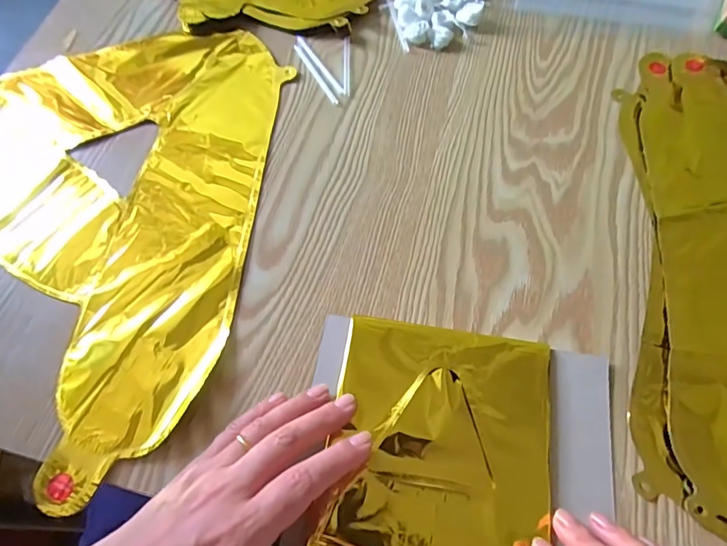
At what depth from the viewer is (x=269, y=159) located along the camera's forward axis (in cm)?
39.7

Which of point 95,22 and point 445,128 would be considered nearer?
point 445,128

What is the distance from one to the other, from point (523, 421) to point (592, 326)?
9.0cm

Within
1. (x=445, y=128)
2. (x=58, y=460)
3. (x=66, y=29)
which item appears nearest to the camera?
(x=58, y=460)

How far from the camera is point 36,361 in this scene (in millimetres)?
318

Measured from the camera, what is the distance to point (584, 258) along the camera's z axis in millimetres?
357

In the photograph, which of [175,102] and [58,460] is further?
[175,102]

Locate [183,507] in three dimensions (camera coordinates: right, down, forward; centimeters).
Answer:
(-9.2, 12.0, 24.0)

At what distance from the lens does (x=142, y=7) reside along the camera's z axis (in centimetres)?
48.4

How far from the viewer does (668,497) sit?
28.5 centimetres

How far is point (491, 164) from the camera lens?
394mm

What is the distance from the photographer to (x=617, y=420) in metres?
0.303

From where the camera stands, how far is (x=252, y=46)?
0.456 metres

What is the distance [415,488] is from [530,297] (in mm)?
156

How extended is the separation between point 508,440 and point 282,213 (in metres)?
0.232

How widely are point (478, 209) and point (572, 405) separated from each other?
6.25 inches

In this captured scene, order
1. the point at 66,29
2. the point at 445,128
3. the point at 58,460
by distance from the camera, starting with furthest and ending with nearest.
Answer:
the point at 66,29 > the point at 445,128 > the point at 58,460

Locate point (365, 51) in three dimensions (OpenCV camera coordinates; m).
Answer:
(0.002, -0.214, 0.453)

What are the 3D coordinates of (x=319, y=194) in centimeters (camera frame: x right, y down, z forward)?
(-3.6, -6.4, 38.3)

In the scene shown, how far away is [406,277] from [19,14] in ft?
1.698

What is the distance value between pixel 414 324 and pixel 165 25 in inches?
15.74

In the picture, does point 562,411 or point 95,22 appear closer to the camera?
point 562,411

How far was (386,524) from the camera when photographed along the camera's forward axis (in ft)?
0.878
